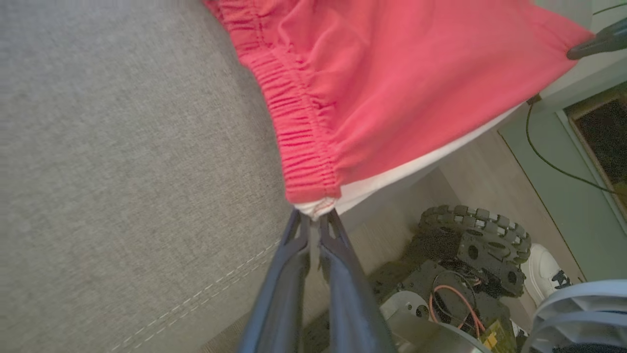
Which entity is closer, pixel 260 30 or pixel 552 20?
pixel 260 30

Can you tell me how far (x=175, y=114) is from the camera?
0.12 metres

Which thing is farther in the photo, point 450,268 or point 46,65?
point 450,268

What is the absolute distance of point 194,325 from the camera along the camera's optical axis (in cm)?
13.6

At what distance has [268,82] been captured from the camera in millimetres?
113

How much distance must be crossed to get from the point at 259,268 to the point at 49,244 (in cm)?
10.1

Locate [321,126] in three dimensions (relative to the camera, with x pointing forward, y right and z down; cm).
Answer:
(10.9, 0.4, -1.9)

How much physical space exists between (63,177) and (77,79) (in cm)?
4.7

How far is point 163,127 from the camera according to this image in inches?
4.81

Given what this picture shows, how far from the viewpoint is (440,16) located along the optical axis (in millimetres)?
192

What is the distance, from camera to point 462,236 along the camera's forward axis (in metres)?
0.45

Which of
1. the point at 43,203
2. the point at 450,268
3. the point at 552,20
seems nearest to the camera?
the point at 43,203

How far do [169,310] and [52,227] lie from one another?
0.07m

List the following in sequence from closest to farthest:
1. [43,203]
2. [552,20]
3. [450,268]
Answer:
[43,203] → [552,20] → [450,268]

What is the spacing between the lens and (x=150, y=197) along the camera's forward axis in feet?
0.39

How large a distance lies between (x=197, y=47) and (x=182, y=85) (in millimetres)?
24

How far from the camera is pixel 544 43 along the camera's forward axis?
0.22 m

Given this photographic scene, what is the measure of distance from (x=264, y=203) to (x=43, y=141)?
0.11 meters

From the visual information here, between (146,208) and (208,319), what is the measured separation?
0.08 meters

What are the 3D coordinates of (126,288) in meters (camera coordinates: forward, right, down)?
(0.116, -0.092, 0.060)

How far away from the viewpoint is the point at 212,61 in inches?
5.22

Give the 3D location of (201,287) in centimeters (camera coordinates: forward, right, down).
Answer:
(13.2, -6.2, 6.7)

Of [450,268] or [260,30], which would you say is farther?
[450,268]
